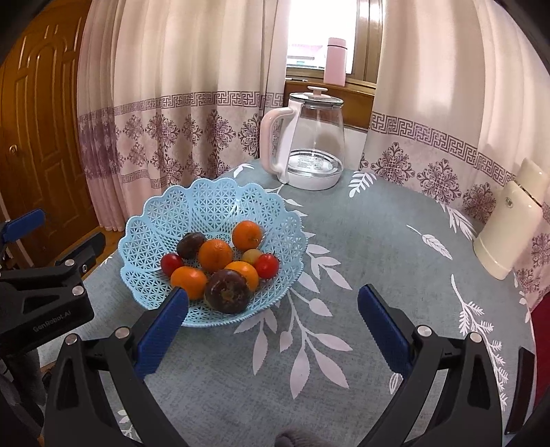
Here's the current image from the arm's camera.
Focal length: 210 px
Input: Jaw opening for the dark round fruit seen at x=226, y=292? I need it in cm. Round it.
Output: 4
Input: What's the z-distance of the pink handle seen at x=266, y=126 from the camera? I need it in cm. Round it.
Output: 34
